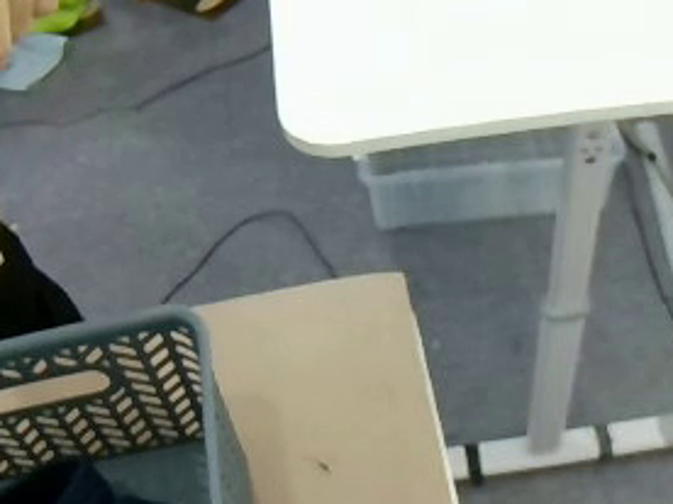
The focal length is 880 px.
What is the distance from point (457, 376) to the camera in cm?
158.0

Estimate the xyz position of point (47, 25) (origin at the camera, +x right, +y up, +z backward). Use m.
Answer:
(-0.847, 0.670, -2.461)

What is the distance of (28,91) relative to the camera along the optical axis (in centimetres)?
233.5

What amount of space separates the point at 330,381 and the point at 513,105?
29.4 centimetres

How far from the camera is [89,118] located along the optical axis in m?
2.210

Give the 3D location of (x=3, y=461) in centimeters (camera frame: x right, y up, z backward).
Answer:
(-21.6, -12.8, -53.4)

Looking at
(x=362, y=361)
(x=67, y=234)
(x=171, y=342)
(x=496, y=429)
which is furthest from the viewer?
(x=67, y=234)

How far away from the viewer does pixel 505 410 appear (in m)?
1.518

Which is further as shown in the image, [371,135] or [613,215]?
[613,215]

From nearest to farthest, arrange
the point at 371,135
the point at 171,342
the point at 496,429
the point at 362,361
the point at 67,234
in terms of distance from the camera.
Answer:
the point at 171,342, the point at 362,361, the point at 371,135, the point at 496,429, the point at 67,234

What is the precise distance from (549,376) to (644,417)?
351 millimetres

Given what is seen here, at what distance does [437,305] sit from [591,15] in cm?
96.3

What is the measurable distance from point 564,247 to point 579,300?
0.106 m

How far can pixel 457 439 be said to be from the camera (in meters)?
1.494

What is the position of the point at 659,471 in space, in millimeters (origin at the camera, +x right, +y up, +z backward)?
(544, -366, -1402)

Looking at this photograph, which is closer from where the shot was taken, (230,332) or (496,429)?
(230,332)

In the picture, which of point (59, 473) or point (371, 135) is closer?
point (59, 473)

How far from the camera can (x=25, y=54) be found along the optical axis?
2.424 meters

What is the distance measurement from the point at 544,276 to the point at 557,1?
37.95 inches

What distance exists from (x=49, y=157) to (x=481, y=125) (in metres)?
1.650

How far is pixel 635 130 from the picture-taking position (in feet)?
6.225

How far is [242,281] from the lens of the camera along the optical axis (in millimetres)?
1794

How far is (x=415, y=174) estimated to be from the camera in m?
1.753
